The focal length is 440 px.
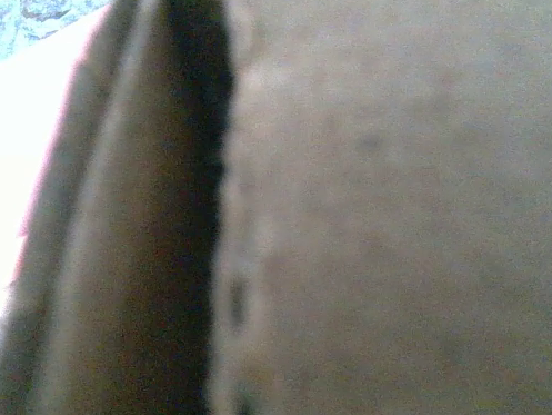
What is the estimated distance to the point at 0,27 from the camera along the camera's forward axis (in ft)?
1.10

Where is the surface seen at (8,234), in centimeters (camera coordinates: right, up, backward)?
(-13.5, -1.3, -21.4)

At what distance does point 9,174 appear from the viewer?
230mm

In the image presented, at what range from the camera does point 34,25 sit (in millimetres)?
328

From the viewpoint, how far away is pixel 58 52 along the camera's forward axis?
0.27 metres

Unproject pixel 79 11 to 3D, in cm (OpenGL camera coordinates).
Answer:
(-14.8, 14.7, -32.5)

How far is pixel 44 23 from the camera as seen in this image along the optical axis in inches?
12.85

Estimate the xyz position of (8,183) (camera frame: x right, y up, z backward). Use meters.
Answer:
(-0.144, 0.013, -0.228)

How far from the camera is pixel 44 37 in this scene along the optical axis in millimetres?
320

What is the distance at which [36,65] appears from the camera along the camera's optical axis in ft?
0.87

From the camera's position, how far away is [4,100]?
255 mm

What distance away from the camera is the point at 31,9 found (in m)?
0.34
